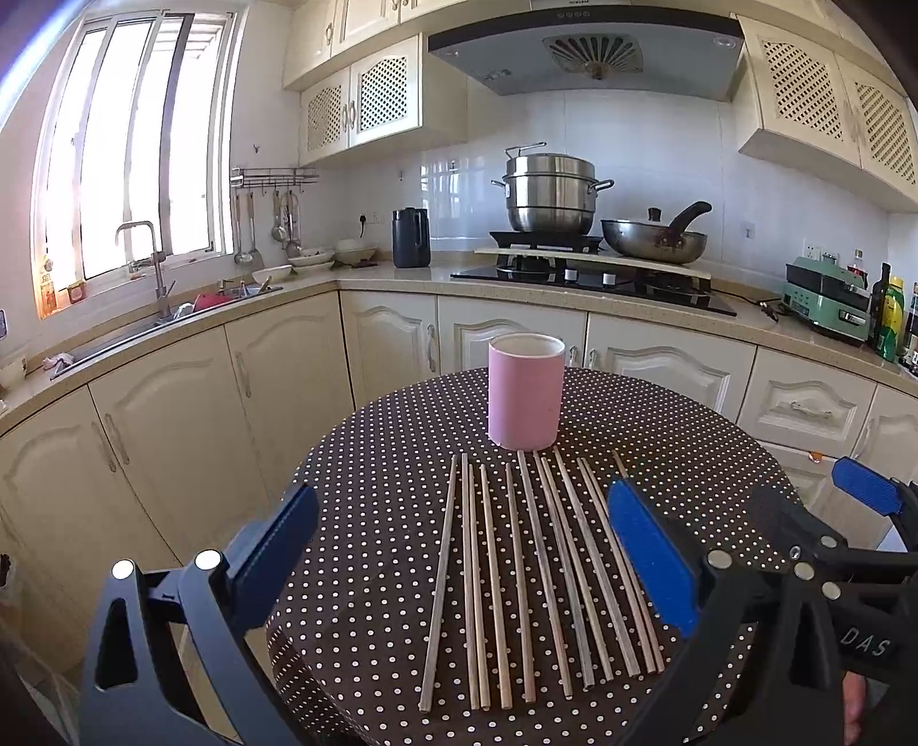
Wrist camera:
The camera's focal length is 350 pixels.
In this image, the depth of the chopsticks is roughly nine inches.
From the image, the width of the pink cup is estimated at three inches.
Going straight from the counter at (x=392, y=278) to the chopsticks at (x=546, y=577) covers thirty-eight inches.
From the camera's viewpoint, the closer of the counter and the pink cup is the pink cup.
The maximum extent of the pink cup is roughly five inches.
